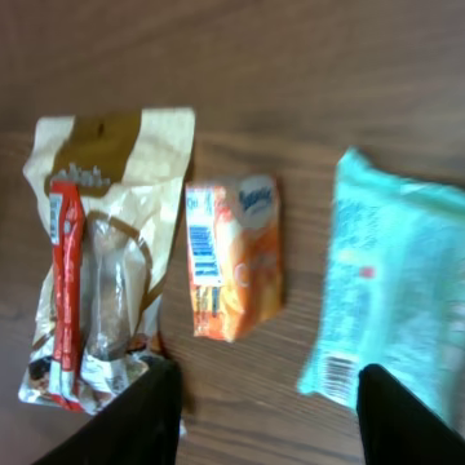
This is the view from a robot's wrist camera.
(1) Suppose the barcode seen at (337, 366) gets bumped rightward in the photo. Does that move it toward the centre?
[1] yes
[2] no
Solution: 2
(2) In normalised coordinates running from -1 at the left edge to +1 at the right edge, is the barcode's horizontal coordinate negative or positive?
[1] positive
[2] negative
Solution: 1
